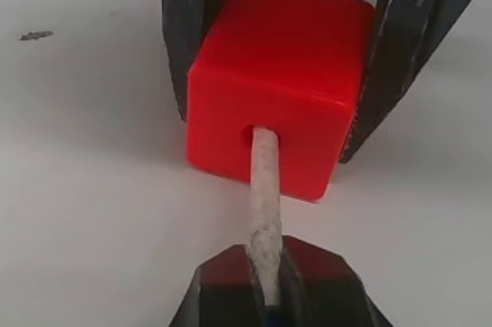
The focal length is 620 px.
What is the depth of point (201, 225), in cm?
11.6
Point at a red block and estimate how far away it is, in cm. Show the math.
Location: (274, 87)
Edge pixels: (194, 63), (356, 106)
Size in the image = sqrt((356 - 194)^2 + (106 - 63)^2) = 168 px
Actual size: about 2.8 cm
Depth = focal length * actual size / size in the image = 620 * 2.8 / 168 = 10.3 cm
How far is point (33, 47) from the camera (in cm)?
14.0
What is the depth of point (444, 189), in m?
0.123
